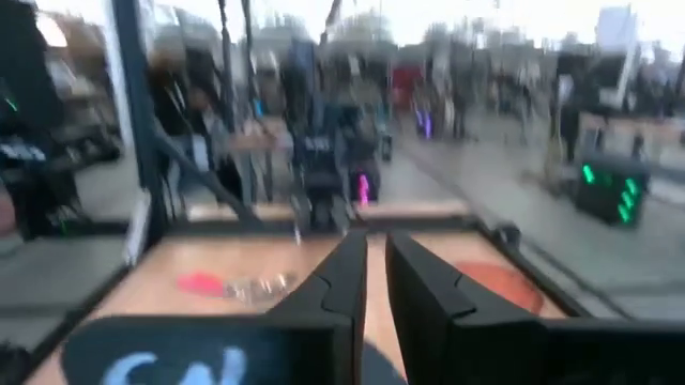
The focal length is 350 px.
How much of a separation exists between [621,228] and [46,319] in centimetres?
371.9

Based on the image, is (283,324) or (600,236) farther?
(600,236)

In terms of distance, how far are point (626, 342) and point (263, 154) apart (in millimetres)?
1952

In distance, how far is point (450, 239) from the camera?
0.754 meters

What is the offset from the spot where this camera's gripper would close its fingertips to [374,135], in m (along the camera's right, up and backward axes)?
(0.046, 0.111, -0.486)

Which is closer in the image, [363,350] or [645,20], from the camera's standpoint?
[363,350]

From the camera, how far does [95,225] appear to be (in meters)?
0.759

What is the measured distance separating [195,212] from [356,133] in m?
0.480

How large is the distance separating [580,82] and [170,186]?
3.833 metres

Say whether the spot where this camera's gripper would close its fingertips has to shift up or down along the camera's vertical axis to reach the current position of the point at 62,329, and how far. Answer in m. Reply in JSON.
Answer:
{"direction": "down", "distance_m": 0.171}

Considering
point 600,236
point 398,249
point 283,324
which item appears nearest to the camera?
point 283,324

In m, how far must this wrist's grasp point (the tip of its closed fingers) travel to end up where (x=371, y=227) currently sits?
0.698

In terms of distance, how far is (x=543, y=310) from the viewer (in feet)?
1.710

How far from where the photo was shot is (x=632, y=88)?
3.104 metres

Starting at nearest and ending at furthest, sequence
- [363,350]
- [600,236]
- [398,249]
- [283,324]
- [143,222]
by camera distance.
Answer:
[283,324] < [398,249] < [363,350] < [143,222] < [600,236]

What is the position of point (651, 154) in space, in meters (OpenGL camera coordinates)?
(2.717, 0.304, -3.025)

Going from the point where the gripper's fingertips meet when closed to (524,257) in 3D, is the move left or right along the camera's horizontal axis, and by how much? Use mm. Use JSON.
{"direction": "right", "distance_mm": 337}

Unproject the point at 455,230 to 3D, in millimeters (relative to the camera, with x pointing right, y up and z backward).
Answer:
(262, -94, -798)

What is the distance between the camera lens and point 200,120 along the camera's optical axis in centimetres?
196.5

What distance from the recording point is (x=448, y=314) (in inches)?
2.37

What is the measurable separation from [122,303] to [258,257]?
9.14 inches

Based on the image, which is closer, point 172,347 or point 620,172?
point 172,347

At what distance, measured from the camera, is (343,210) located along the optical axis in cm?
78.1

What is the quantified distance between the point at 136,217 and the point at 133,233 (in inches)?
1.29

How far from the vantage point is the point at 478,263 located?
65.1 cm

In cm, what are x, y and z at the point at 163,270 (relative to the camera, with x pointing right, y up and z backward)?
(-32.2, -14.6, -63.0)

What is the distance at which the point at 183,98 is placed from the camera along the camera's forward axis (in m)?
1.903
